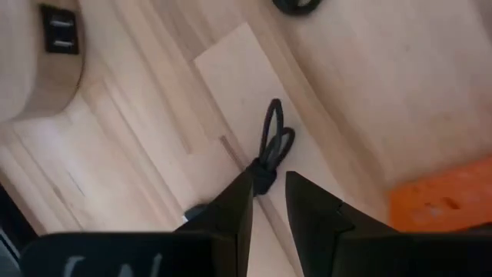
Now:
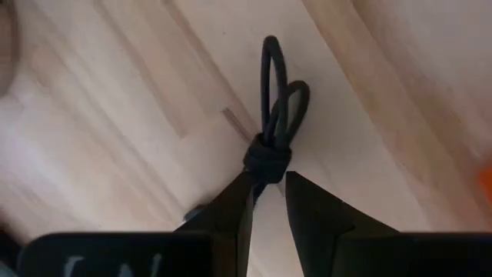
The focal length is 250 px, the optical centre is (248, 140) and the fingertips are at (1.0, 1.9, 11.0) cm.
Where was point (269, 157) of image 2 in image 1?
[261, 175]
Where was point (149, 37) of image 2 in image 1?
[174, 82]
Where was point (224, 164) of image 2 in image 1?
[217, 177]
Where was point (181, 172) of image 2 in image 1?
[184, 181]
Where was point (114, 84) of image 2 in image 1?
[143, 110]
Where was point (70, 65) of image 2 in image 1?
[113, 95]
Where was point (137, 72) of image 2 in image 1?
[162, 104]
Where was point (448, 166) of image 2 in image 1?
[370, 186]
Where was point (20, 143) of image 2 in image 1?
[61, 150]
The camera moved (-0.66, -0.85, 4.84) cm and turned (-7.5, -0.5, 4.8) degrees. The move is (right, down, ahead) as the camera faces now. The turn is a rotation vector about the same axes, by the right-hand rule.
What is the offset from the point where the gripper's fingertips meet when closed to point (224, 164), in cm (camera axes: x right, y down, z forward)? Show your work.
Same point in image 1: (217, 177)
Lens distortion: small
With the camera's turn undone = (217, 177) rotated by (7.5, 0.5, -4.8) degrees = (221, 146)
Parallax in y = 146 - 164 = -18 px
Pixels from centre = 146 - 140 = 6 px
Depth = (focal length * move down - pixels from centre * move ahead) / parallax = (250 * (-0.85) - 6 * 4.84) / (-18) = (-212.5 - 29.04) / (-18) = -241.54 / (-18) = 13.4 cm
Right of the camera = (x - centre x) * depth / focal length = (224 - 248) * 13.4 / 250 = -1.3 cm
Down from the camera = (y - centre y) * depth / focal length = (164 - 140) * 13.4 / 250 = 1.3 cm
From the fingertips = (right, down, depth) - fingertips = (-1.3, 1.3, 13.4) - (1.0, 1.9, 11.0) = (-2.3, -0.6, 2.4) cm
Is that point where the fingertips would close? no
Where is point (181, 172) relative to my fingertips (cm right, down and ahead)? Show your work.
Same point in image 1: (184, 181)
Lens distortion: small
With the camera's turn undone = (184, 181) rotated by (7.5, 0.5, -4.8) degrees = (189, 153)
Parallax in y = 153 - 172 = -19 px
Pixels from centre = 153 - 140 = 13 px
Depth = (focal length * move down - pixels from centre * move ahead) / parallax = (250 * (-0.85) - 13 * 4.84) / (-19) = (-212.5 - 62.92) / (-19) = -275.42 / (-19) = 14.5 cm
Right of the camera = (x - centre x) * depth / focal length = (181 - 248) * 14.5 / 250 = -3.9 cm
Down from the camera = (y - centre y) * depth / focal length = (172 - 140) * 14.5 / 250 = 1.9 cm
From the fingertips = (right, down, depth) - fingertips = (-3.9, 1.9, 14.5) - (1.0, 1.9, 11.0) = (-4.9, 0.0, 3.5) cm
Is that point where the fingertips would close? no
